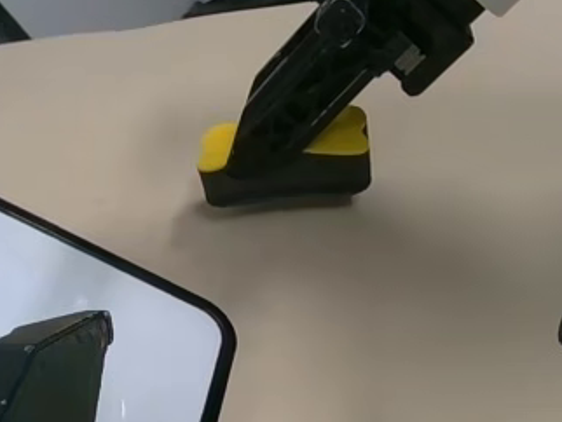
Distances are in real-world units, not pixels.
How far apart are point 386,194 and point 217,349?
0.449ft

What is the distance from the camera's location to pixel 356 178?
286 millimetres

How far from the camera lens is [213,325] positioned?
0.196 m

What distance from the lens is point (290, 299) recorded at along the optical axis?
25.4 centimetres

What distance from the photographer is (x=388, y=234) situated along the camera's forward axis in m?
0.278

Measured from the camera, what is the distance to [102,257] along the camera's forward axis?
195 millimetres

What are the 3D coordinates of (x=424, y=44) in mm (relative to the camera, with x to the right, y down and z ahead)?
(48, -56, 238)

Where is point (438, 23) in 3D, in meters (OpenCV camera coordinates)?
(0.052, -0.061, 0.233)

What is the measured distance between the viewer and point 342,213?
295mm

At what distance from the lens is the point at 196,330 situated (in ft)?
0.628

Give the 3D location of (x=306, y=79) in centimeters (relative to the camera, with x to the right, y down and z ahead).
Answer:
(0.9, -4.6, 25.1)

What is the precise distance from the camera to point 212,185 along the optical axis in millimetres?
290

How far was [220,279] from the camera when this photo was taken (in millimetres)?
269

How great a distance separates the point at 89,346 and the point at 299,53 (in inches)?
7.05
